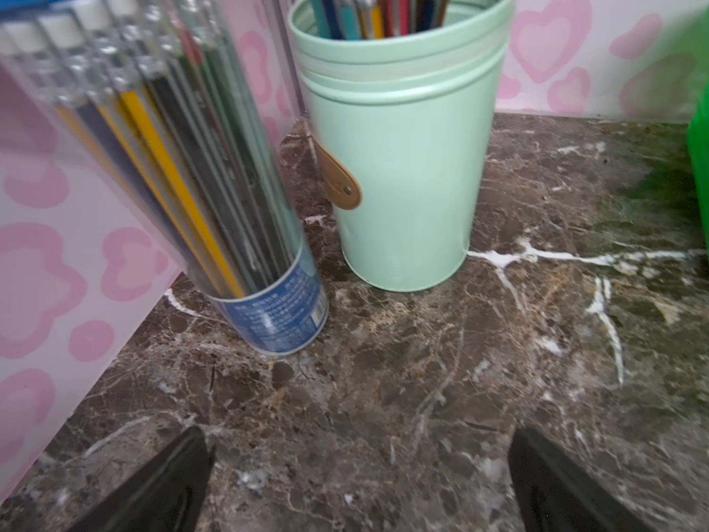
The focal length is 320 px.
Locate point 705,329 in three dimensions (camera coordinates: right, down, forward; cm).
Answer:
(21.5, 3.6, 18.8)

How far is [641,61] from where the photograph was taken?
298 millimetres

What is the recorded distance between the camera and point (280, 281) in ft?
0.567

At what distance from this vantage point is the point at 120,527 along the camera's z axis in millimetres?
60

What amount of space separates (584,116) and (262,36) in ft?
1.227

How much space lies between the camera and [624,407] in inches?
6.79

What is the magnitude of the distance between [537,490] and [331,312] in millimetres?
169

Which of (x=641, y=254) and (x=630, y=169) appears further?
(x=630, y=169)

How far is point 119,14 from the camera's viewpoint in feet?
0.270

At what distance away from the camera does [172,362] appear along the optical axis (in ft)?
0.772

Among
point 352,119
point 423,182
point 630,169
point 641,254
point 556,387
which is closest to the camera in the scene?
point 352,119

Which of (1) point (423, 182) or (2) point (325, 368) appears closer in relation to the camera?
(1) point (423, 182)

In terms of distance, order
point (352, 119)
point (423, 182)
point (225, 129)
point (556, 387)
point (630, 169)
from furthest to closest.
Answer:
point (630, 169), point (556, 387), point (423, 182), point (352, 119), point (225, 129)

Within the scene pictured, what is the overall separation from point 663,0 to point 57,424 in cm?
59.9

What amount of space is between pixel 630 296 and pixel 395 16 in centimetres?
22.2

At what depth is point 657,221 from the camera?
0.238m

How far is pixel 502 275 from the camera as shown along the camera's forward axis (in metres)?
0.233

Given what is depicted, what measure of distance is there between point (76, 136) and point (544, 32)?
0.390m

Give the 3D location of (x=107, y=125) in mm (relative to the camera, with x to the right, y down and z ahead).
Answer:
(-75, -40, 97)

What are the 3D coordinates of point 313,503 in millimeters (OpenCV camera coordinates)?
(-22, 120, 172)

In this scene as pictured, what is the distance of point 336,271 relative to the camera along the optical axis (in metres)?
0.259

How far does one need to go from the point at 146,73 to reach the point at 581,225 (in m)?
0.288

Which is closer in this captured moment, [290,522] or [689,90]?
[290,522]
